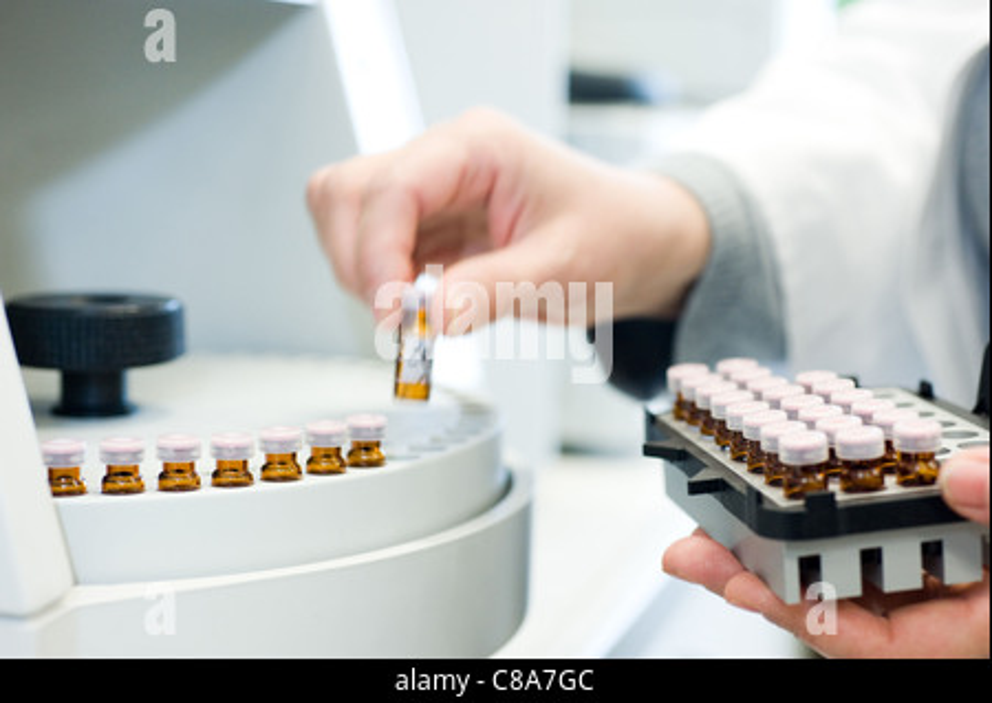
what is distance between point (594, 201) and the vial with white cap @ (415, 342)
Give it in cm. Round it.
12
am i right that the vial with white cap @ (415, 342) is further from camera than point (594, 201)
nope
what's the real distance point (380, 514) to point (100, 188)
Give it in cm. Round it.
15
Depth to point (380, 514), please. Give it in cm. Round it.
42
